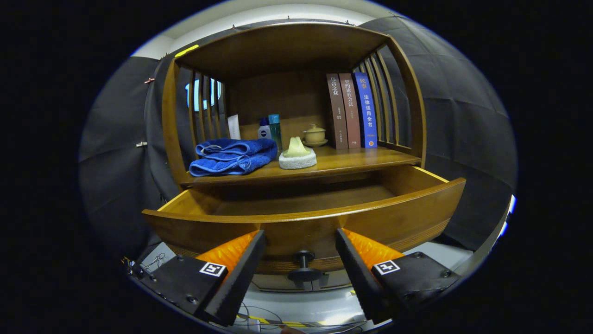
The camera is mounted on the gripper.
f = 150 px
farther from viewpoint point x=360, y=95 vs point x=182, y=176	Point x=360, y=95.
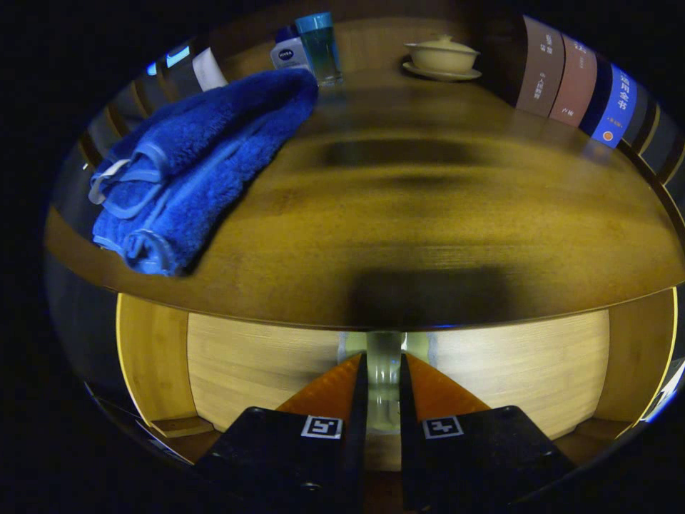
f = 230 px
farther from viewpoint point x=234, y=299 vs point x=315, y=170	Point x=315, y=170.
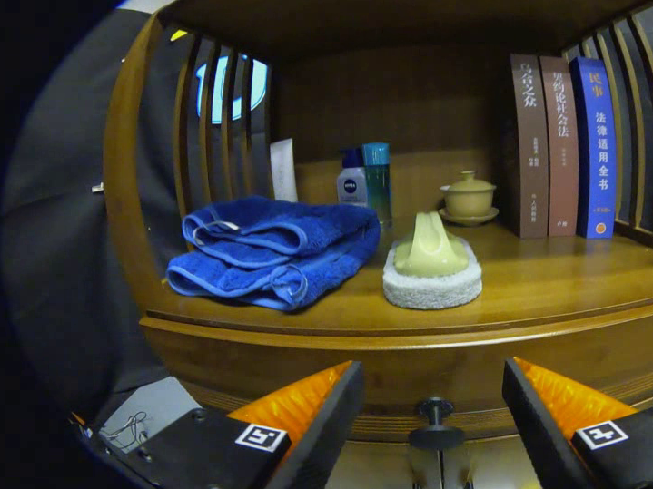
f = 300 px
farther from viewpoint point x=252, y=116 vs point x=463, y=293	Point x=252, y=116.
